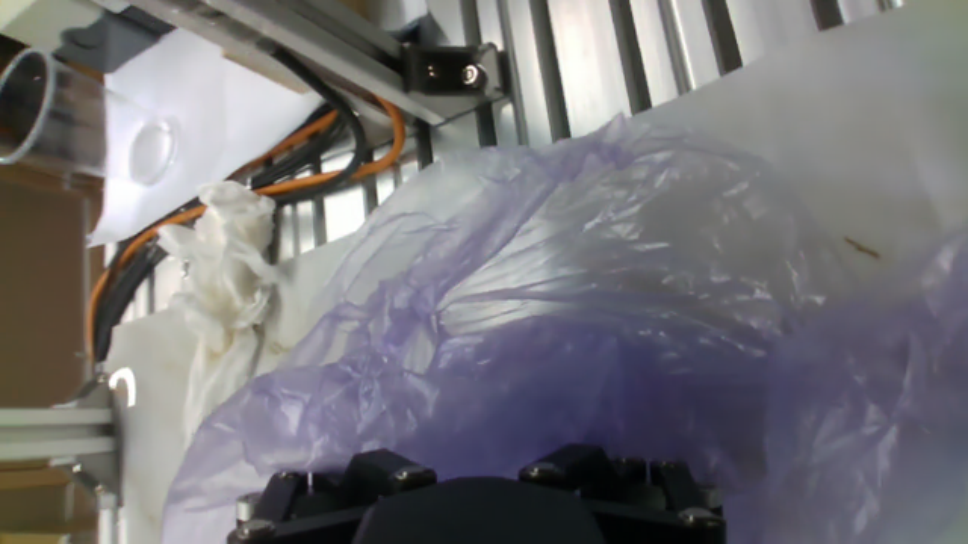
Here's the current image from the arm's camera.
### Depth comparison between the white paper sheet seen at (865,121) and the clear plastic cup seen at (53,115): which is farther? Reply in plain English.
Of the white paper sheet seen at (865,121) and the clear plastic cup seen at (53,115), the one with the larger depth is the clear plastic cup.

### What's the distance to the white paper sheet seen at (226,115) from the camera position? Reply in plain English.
The estimated depth of the white paper sheet seen at (226,115) from the camera is 0.459 m.

